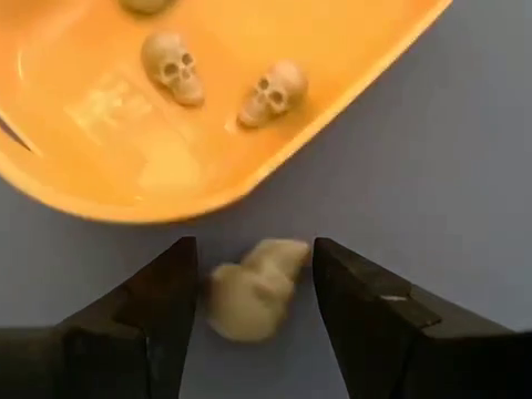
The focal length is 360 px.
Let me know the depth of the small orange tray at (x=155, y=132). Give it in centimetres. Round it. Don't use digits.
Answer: eleven centimetres
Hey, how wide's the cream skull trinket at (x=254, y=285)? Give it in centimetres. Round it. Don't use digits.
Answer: two centimetres
